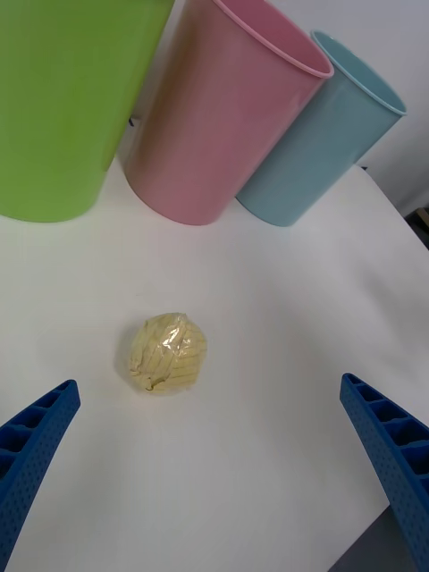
1. Depth to the ball at (166, 353), please.
(a) 27.5 centimetres
(b) 47.9 centimetres
(a)
2. will need to grip the ball at (166, 353), how wide is it
(a) 11.6 centimetres
(b) 3.5 centimetres
(c) 6.4 centimetres
(d) 21.1 centimetres
(c)
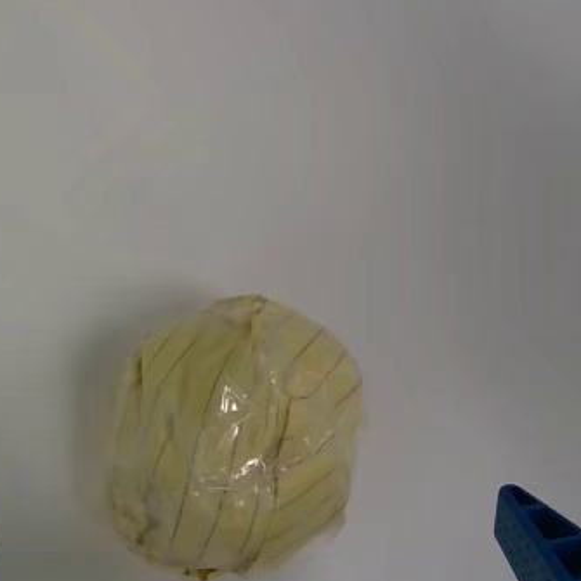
3. Depth to the trash at (238, 434), please.
(a) 7.8 centimetres
(b) 14.2 centimetres
(b)
4. will need to grip the trash at (238, 434), how wide is it
(a) 5.8 centimetres
(b) 11.0 centimetres
(a)
